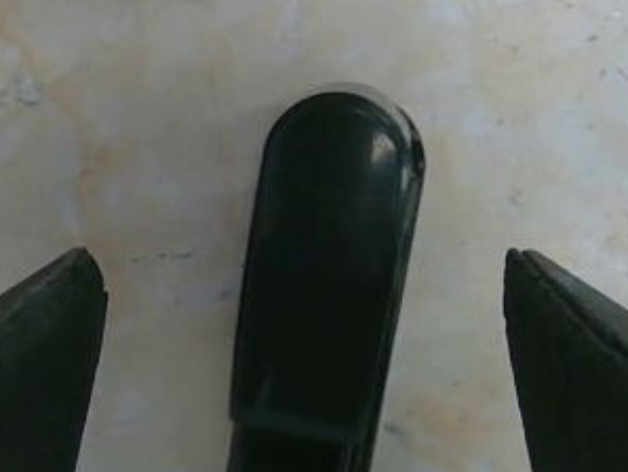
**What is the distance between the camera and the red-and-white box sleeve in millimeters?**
not in view

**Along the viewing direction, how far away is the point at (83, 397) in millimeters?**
139 millimetres

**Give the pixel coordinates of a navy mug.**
not visible

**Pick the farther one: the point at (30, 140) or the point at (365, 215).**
the point at (30, 140)

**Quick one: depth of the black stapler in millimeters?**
151 millimetres

